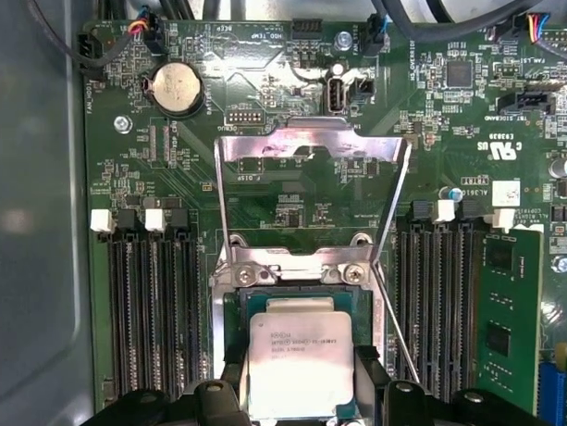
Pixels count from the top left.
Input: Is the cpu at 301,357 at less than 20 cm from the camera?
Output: Yes.
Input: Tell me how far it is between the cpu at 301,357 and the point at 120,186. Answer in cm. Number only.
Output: 10.5
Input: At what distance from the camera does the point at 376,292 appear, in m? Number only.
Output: 0.161
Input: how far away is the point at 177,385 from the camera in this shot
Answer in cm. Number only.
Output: 15.9
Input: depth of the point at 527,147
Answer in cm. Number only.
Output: 16.5
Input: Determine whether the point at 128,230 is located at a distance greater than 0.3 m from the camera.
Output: No.
